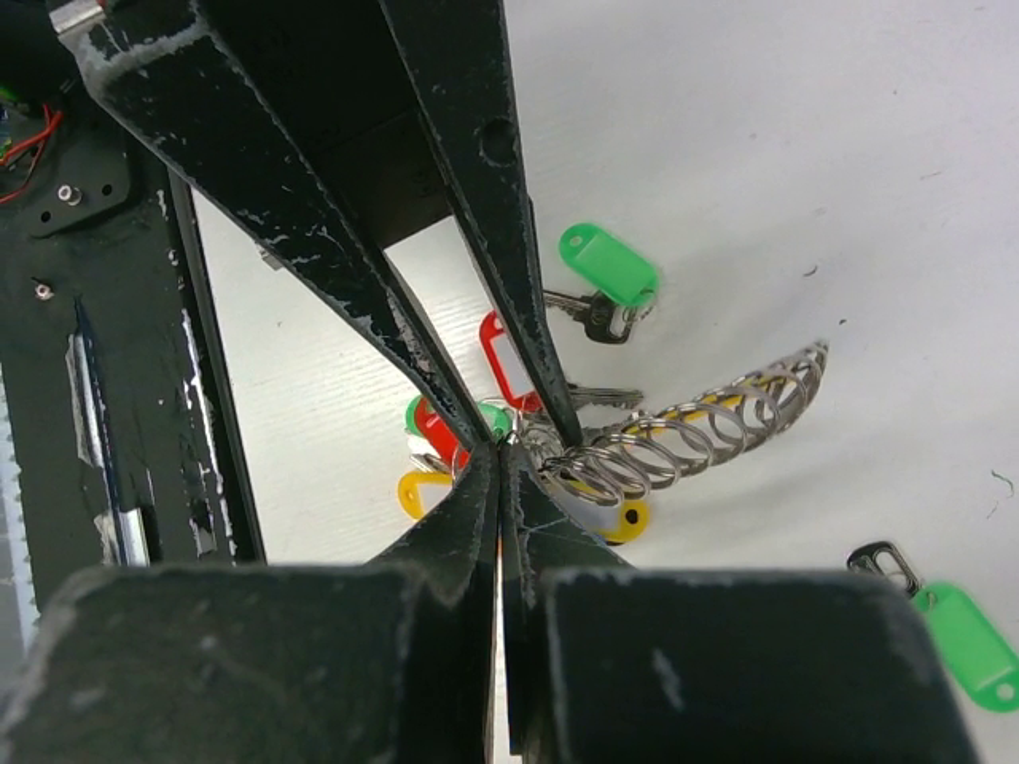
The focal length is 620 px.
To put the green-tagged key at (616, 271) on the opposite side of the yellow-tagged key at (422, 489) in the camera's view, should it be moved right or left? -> left
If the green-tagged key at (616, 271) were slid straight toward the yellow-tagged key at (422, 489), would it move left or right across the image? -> left
